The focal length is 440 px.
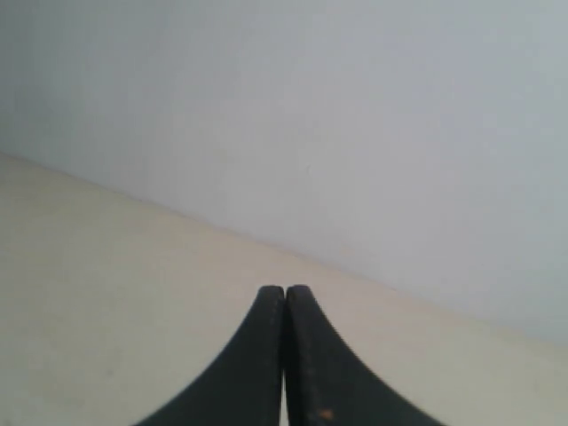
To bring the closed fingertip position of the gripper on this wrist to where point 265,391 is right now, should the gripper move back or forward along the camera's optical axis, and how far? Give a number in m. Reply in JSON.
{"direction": "back", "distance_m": 0.051}

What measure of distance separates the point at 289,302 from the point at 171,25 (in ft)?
2.48

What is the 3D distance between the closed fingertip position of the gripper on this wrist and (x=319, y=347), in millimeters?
36

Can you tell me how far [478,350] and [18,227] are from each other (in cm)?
78.7

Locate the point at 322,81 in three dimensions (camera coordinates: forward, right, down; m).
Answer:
(0.701, 0.064, -0.183)

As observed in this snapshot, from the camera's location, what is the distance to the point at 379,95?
0.68 metres

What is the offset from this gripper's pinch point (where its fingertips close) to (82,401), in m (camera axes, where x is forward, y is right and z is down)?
(0.352, -0.215, 0.187)

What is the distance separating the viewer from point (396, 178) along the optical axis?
710mm

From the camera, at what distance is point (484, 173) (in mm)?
661

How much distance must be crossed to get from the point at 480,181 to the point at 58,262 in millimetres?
668

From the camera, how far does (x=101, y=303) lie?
2.052ft

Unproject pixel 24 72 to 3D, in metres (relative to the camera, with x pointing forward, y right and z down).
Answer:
(0.916, -0.535, -0.256)

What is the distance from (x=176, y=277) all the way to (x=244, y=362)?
2.175ft

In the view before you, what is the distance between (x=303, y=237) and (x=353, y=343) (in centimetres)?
22.9

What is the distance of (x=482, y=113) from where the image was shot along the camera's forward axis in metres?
0.63

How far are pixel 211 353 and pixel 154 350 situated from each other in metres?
0.07

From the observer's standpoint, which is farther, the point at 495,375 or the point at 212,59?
the point at 212,59

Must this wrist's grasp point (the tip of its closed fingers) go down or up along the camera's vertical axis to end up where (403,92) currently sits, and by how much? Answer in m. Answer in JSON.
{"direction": "up", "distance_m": 0.189}

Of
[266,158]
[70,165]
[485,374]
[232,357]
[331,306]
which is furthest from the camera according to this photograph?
[70,165]

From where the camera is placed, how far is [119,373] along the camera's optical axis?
0.52 metres

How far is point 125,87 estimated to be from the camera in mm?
841

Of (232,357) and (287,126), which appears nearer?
(232,357)

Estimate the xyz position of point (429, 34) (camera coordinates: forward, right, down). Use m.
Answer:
(0.624, 0.209, -0.229)

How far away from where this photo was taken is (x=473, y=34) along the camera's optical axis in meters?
0.60

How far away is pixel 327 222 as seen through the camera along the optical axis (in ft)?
2.56

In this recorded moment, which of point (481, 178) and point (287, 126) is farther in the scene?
point (287, 126)

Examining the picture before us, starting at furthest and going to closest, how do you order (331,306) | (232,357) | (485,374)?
(331,306)
(485,374)
(232,357)
